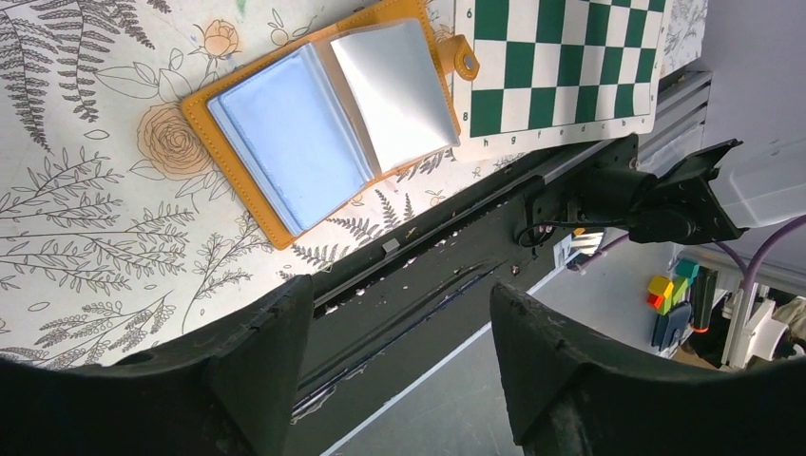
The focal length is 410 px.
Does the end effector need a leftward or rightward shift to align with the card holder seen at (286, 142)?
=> left
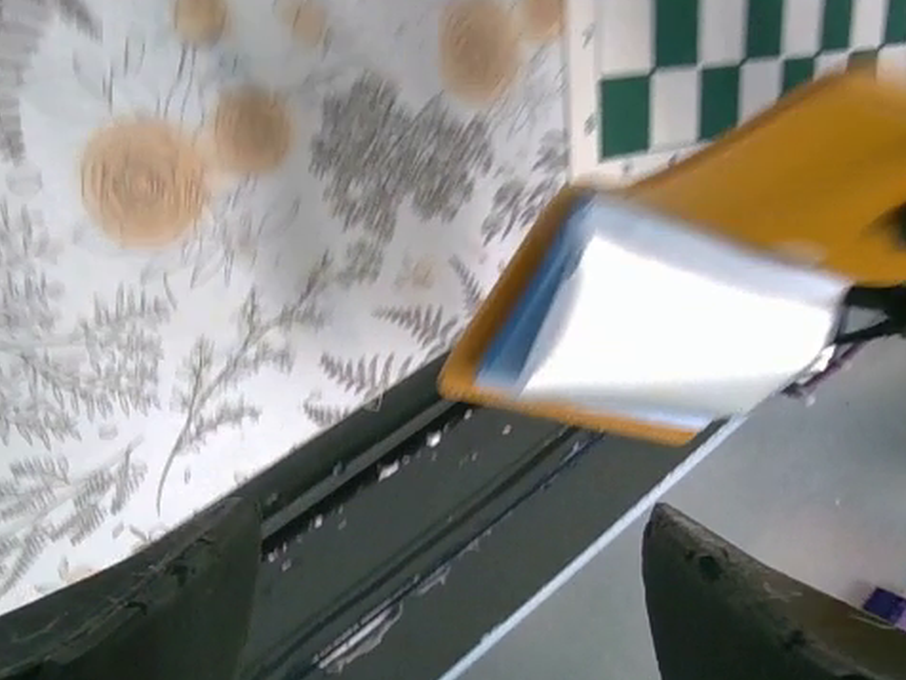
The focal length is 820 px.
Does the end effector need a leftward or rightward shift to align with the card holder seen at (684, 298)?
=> right
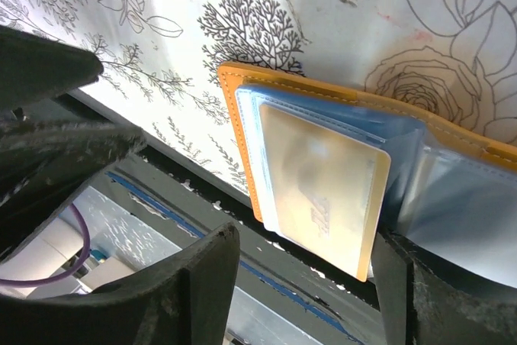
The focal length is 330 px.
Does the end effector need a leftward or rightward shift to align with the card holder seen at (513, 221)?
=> right
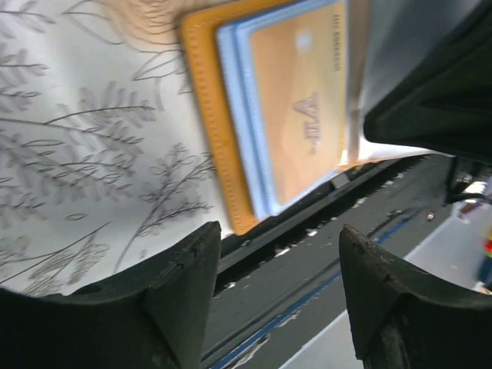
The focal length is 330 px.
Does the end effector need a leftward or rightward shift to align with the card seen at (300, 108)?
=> right
